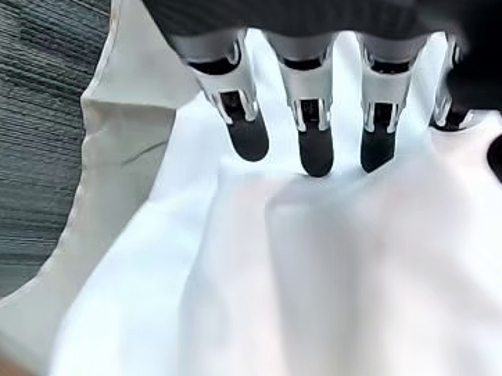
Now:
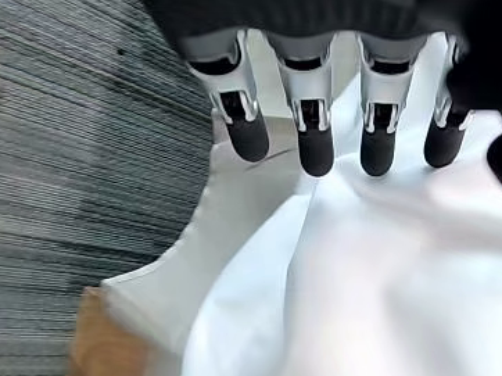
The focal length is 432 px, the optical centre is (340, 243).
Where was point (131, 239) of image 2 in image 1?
[29, 241]
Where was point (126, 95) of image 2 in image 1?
[5, 80]
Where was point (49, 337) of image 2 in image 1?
out of view
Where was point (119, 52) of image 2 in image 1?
out of view
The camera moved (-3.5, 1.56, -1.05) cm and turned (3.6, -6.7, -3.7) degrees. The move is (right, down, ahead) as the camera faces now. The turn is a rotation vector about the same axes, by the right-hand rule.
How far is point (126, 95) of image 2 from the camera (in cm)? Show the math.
Match in image 1: (5, 80)
Lens distortion: small
With the camera's turn undone = (5, 80) rotated by (-3.6, 6.7, 3.7) degrees = (94, 104)
Shift in x = 94 - 126 = -32 px
Pixels from centre = 94 - 340 = -246 px
Depth = (focal length × move right - pixels from centre × move ahead) / shift = (432 × (-3.5) - (-246) × (-1.05)) / (-32) = (-1512 - 258.3) / (-32) = -1770.3 / (-32) = 55.3 cm
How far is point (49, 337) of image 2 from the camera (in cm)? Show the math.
Match in image 1: out of view, so can't triangulate
Depth ≈ 54.9 cm
